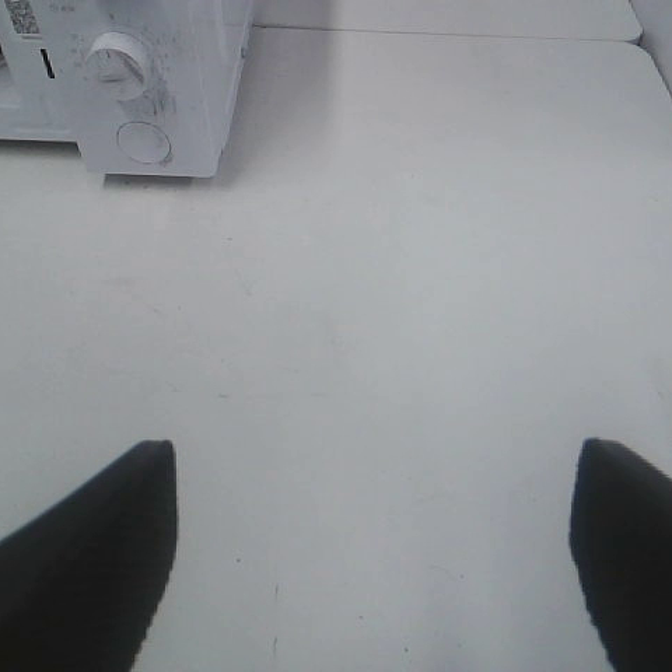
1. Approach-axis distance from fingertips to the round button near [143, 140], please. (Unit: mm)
Approximately 398 mm.
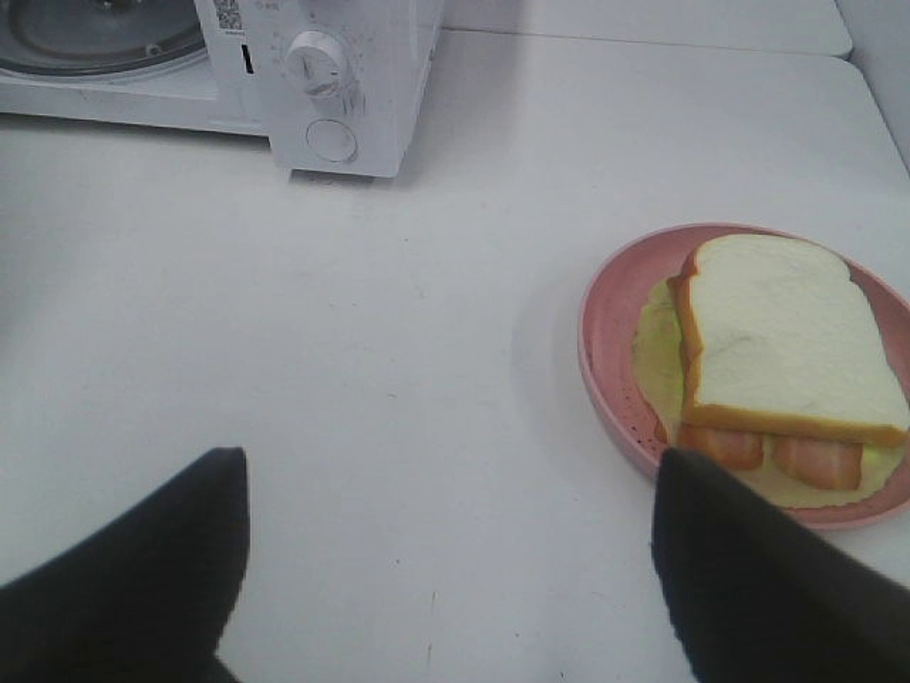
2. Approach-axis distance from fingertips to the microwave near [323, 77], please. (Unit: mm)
Approximately 369 mm.
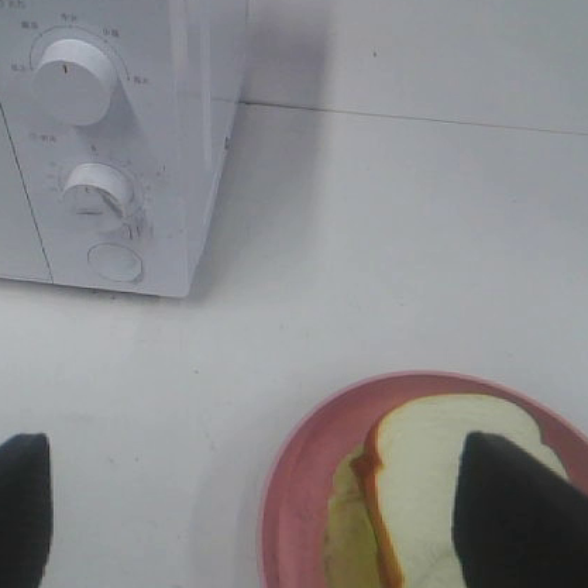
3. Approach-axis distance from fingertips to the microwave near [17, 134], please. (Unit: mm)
Approximately 286 mm.
